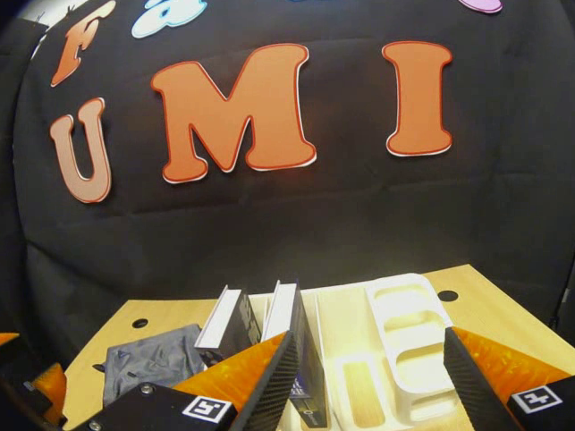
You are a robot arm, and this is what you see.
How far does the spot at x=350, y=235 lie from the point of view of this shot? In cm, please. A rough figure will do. 63 centimeters
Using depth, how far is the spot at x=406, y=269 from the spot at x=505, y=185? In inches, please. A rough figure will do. 14 inches
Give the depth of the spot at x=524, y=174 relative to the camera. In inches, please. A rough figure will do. 20 inches
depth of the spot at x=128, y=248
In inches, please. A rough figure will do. 27 inches
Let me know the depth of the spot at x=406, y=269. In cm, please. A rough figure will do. 66 centimeters
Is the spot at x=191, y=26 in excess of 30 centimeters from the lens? yes
